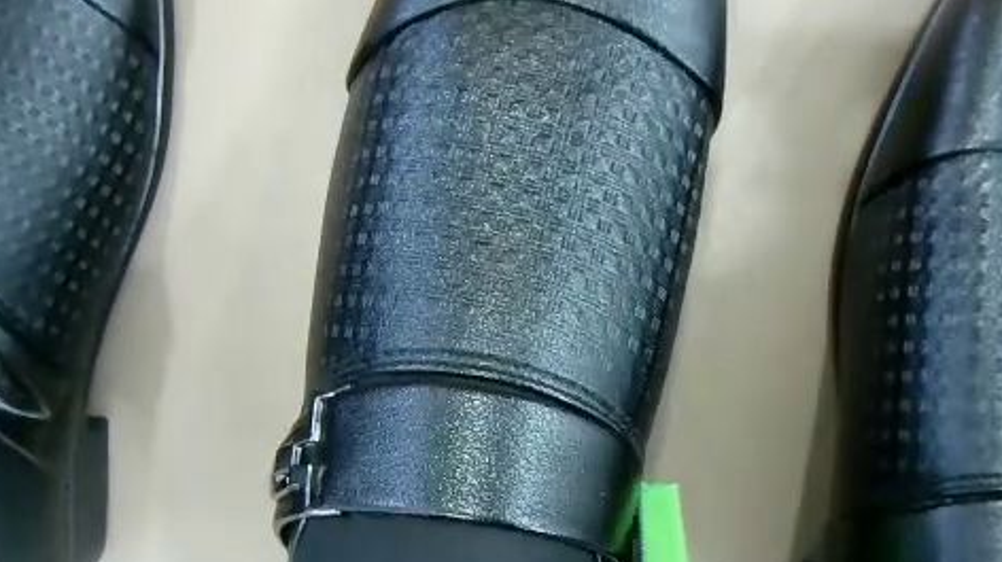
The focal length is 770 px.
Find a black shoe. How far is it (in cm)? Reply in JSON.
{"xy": [536, 81], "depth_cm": 14.5}
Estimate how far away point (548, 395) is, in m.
0.134
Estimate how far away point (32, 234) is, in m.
0.154
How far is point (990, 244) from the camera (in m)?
0.155
